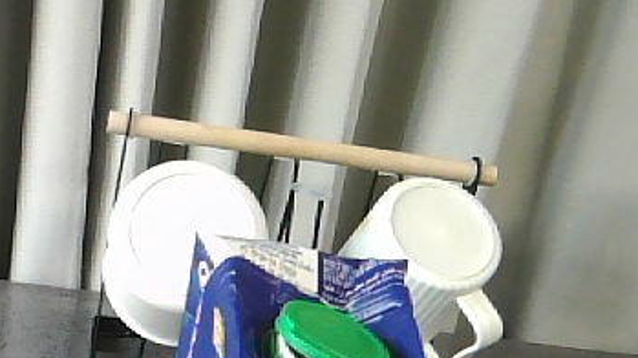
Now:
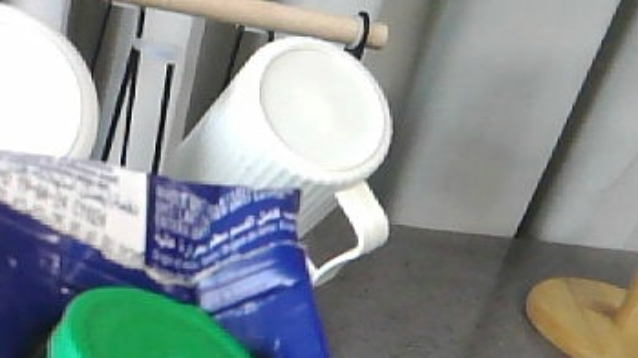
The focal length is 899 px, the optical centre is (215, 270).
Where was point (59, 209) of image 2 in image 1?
[272, 266]
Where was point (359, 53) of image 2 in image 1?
[473, 189]
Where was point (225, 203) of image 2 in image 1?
[363, 267]
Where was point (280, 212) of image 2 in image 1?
[394, 269]
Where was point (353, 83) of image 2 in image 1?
[468, 211]
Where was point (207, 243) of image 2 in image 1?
[352, 289]
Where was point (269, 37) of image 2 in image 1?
[399, 178]
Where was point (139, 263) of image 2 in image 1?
[316, 295]
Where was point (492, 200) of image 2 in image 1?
[616, 319]
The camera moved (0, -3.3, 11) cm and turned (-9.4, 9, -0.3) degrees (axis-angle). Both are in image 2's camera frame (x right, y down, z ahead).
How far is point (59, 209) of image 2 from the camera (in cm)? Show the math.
In image 1: (272, 266)
Lens distortion: small
Corrected for the turn = (272, 266) rotated by (9.4, -9, 0.3) degrees = (130, 116)
Disparity in y = 116 - 209 = -93 px
Pixels from centre = 116 - 270 = -154 px
Depth = (focal length · move down - pixels from centre · move ahead) / disparity = (899 · (-3.3) - (-154) · 11) / (-93) = (-2966.7 - (-1694)) / (-93) = -1272.7 / (-93) = 13.7 cm
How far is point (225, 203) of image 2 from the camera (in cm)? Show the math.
In image 1: (363, 267)
Lens distortion: small
Corrected for the turn = (363, 267) rotated by (9.4, -9, 0.3) degrees = (222, 119)
Disparity in y = 119 - 203 = -84 px
Pixels from centre = 119 - 270 = -151 px
Depth = (focal length · move down - pixels from centre · move ahead) / disparity = (899 · (-3.3) - (-151) · 11) / (-84) = (-2966.7 - (-1661)) / (-84) = -1305.7 / (-84) = 15.5 cm
